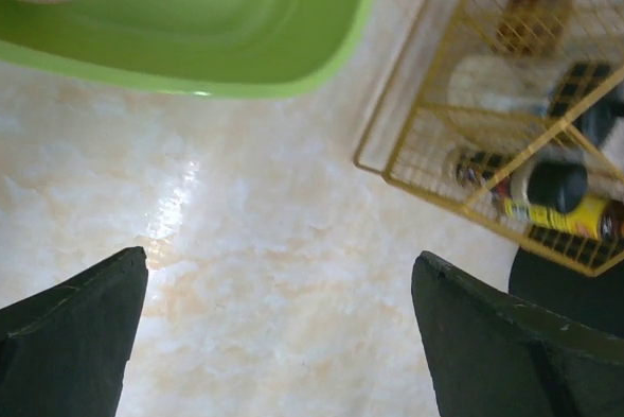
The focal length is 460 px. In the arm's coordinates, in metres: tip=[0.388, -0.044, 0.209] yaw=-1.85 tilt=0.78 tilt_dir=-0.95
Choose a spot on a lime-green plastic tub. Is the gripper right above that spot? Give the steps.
Lime-green plastic tub: at (228, 22)
Going straight down, the gripper lands at: (124, 163)
Error right in the image ≈ 0.074 m
Error up in the image ≈ 0.090 m
Image right, in the arm's axes = (cos(yaw), sin(yaw)) = (cos(-1.85), sin(-1.85)) = (-0.276, -0.961)
Image up, in the arm's axes = (-sin(yaw), cos(yaw)) = (0.961, -0.276)
Move = error right × image right + error up × image up = 0.074 × (-0.276, -0.961) + 0.090 × (0.961, -0.276) = (0.066, -0.096) m
New position = tip + move = (0.388, -0.044) + (0.066, -0.096) = (0.454, -0.140) m
Length of the move = √(0.066² + (-0.096)²) = 0.116 m
Lined up (within 0.02 m)? 0.116 ≥ 0.02, so no
